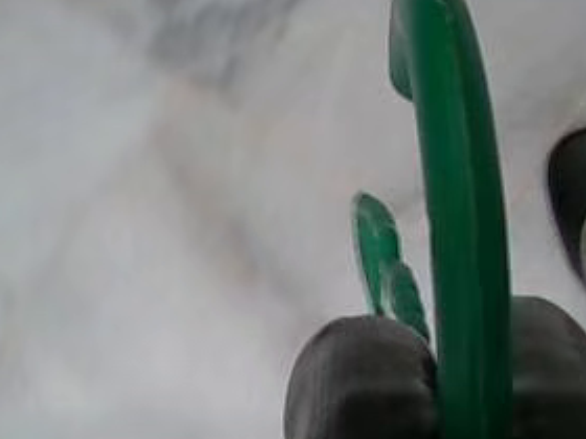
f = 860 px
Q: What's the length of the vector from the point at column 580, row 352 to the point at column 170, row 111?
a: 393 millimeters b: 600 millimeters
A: b
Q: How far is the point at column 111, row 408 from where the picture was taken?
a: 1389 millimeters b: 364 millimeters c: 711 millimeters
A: c
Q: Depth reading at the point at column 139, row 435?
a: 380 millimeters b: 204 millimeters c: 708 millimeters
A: c
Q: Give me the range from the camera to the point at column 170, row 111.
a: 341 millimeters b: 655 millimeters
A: b
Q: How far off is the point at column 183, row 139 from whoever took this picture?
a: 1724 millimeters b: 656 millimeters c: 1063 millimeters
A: b
